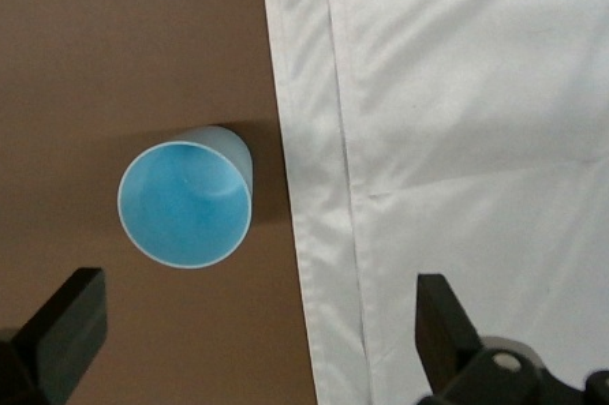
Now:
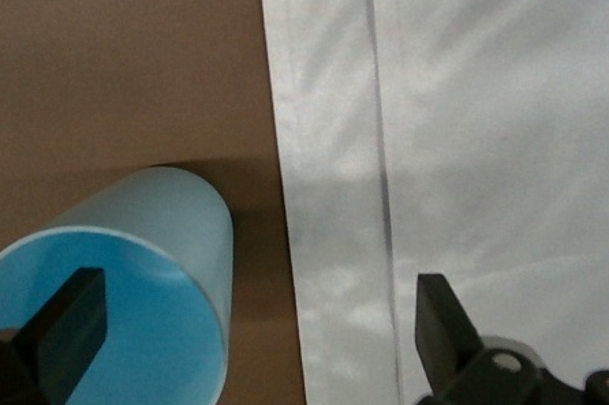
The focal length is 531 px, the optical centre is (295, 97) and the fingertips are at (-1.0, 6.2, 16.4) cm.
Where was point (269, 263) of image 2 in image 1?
[274, 185]
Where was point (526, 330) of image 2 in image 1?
[435, 226]
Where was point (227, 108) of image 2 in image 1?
[247, 90]
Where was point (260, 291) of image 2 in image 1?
[268, 203]
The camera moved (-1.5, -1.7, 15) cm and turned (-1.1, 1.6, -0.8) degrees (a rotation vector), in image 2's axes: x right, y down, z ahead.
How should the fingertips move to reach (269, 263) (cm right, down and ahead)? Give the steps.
Same point in image 1: (274, 185)
Lens distortion: small
Without the rotation = (274, 185) rotated by (1.1, -1.6, 0.8) degrees = (258, 174)
Disparity in y = 174 - 263 = -89 px
Pixels from centre = 174 - 97 = 77 px
Depth = (focal length * move down - pixels from centre * move ahead) / disparity = (531 * (-1.7) - 77 * 15) / (-89) = (-902.7 - 1155) / (-89) = -2057.7 / (-89) = 23.1 cm
Right of the camera = (x - centre x) * depth / focal length = (269 - 295) * 23.1 / 531 = -1.1 cm
Down from the camera = (y - centre y) * depth / focal length = (263 - 97) * 23.1 / 531 = 7.2 cm
From the fingertips = (right, down, depth) - fingertips = (-1.1, 7.2, 23.1) - (-1.0, 6.2, 16.4) = (-0.1, 1.0, 6.7) cm
Would closing now pinch that exact spot? no
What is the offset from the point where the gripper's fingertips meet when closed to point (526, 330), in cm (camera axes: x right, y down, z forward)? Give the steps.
Same point in image 1: (435, 226)
Lens distortion: small
Without the rotation = (435, 226) rotated by (1.1, -1.6, 0.8) degrees = (417, 216)
Disparity in y = 216 - 330 = -114 px
Pixels from centre = 216 - 97 = 119 px
Depth = (focal length * move down - pixels from centre * move ahead) / disparity = (531 * (-1.7) - 119 * 15) / (-114) = (-902.7 - 1785) / (-114) = -2687.7 / (-114) = 23.6 cm
Right of the camera ~ 10.3 cm
Down from the camera ~ 10.5 cm
From the fingertips = (right, down, depth) - fingertips = (10.3, 10.5, 23.6) - (-1.0, 6.2, 16.4) = (11.3, 4.3, 7.2) cm
Would closing now pinch that exact spot? no
